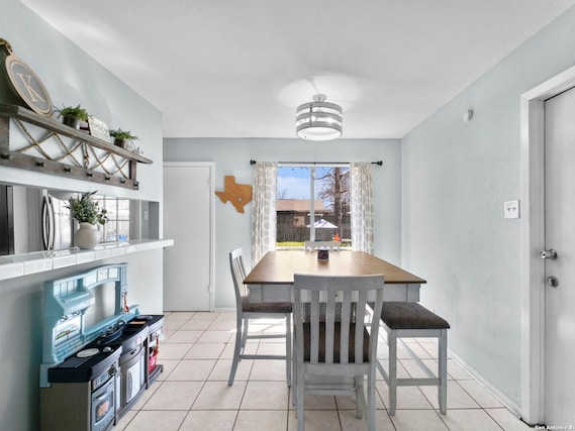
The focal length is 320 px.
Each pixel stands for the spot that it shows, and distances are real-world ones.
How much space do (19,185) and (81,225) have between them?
426 millimetres

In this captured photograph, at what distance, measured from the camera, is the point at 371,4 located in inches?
64.5

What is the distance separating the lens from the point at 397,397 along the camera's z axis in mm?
2274

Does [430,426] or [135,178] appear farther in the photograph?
[135,178]

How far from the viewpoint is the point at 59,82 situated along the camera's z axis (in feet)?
6.46

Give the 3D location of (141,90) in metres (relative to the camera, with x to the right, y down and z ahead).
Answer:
(-1.28, -1.11, 2.83)

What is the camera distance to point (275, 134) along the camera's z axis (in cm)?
423

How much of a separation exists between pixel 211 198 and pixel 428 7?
336 cm

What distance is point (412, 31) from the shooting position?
1.88 metres

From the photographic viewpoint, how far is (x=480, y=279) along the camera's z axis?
2.47 meters

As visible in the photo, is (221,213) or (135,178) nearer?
(135,178)

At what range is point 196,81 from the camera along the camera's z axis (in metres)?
2.63

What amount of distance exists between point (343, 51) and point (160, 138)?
213 centimetres

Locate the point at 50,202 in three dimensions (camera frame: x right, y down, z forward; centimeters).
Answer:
(-138, -8, 189)

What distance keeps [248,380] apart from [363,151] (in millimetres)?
3219

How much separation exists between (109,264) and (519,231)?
2825 mm

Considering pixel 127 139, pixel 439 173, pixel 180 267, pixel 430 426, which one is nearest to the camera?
pixel 430 426

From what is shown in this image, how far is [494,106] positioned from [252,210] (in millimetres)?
2988

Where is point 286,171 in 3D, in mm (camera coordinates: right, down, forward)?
(-9, -639, 4530)

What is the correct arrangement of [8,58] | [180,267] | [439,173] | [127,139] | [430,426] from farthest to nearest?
[180,267] > [439,173] > [127,139] > [430,426] > [8,58]

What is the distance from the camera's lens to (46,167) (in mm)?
1757

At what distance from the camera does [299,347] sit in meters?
1.71

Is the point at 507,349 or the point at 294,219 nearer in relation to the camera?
the point at 507,349
